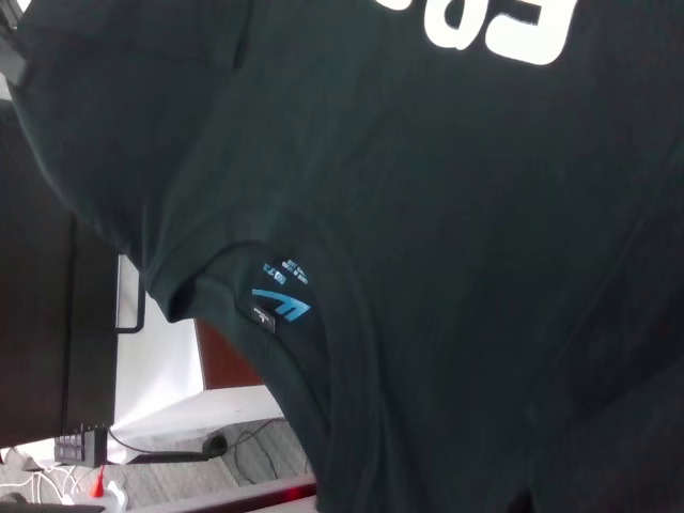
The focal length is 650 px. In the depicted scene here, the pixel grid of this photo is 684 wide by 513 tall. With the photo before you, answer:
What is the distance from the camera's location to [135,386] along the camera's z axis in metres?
0.783

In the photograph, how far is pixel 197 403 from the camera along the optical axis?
2.413 ft

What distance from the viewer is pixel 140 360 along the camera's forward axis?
30.77 inches

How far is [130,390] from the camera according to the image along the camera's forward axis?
79.0 centimetres
